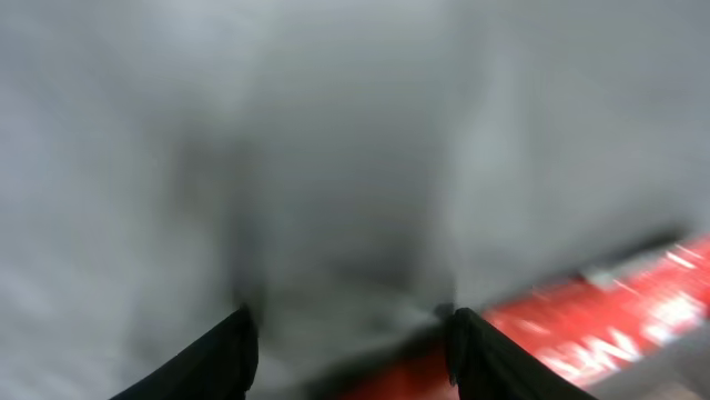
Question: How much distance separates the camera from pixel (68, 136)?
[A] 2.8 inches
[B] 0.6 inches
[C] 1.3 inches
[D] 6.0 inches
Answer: [A]

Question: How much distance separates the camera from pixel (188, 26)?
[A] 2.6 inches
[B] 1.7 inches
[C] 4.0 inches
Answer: [A]

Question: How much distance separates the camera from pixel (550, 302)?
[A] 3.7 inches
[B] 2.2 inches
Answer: [A]

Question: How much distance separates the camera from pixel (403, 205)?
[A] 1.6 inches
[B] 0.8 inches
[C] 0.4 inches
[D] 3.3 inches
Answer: [D]

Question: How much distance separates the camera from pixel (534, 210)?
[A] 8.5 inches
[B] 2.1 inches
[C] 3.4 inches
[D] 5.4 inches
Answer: [C]

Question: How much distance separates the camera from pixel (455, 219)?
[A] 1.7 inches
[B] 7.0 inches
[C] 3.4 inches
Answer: [C]

